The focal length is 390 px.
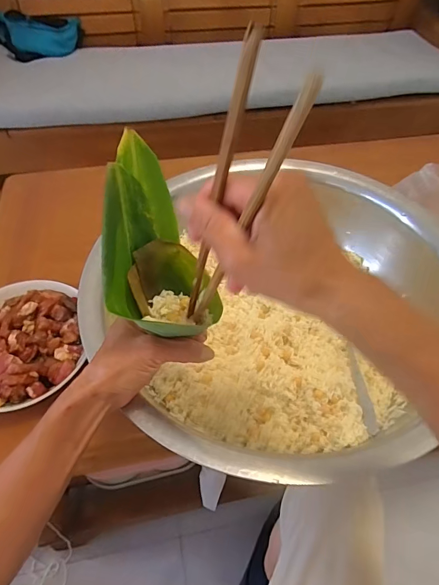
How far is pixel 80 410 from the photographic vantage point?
11.62 inches

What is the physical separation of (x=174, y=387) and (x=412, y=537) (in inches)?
26.45

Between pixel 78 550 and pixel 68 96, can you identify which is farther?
pixel 68 96

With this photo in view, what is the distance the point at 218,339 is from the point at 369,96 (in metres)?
1.044

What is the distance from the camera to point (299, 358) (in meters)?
0.414

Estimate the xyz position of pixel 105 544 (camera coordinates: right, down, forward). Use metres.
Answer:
(-0.217, 0.481, 0.736)

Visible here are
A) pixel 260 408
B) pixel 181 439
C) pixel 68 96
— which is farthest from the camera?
pixel 68 96

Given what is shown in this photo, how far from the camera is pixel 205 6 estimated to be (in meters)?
1.342

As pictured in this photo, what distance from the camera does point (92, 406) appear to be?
300 mm

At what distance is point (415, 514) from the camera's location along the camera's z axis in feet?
2.513

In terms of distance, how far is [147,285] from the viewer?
1.051 feet

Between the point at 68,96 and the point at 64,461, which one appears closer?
the point at 64,461

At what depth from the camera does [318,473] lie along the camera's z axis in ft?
1.025

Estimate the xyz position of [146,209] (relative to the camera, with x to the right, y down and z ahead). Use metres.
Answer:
(-0.058, -0.065, 0.307)

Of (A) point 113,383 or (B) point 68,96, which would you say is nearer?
(A) point 113,383

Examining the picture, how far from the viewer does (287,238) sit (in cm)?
20.6

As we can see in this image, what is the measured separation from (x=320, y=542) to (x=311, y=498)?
4.0 centimetres

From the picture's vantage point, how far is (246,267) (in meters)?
0.212

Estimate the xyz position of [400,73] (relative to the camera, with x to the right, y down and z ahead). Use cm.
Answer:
(52.5, -63.7, 113.2)

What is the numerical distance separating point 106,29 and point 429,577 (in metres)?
1.735

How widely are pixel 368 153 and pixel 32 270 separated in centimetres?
71.9

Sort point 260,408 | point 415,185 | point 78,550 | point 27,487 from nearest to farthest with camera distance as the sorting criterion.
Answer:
1. point 27,487
2. point 260,408
3. point 415,185
4. point 78,550

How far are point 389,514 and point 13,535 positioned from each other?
78.3 centimetres
